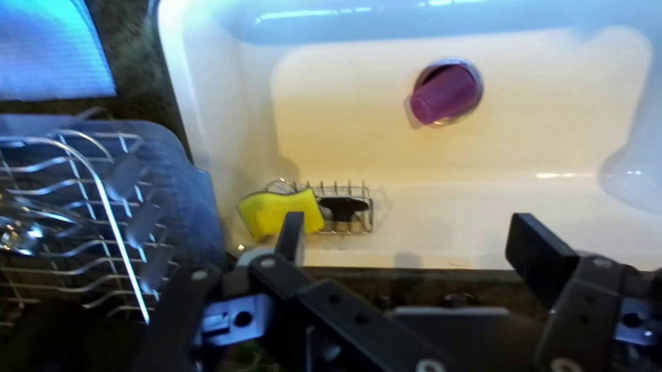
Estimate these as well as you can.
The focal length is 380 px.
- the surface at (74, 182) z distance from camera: 42.8 cm
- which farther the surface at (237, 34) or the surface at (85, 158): the surface at (237, 34)
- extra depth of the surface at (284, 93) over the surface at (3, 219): 22.4 cm
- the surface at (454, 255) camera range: 57.1 cm
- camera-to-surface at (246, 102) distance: 62.1 cm
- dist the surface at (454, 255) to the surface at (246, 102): 40.8 cm
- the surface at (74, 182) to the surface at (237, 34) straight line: 30.8 cm
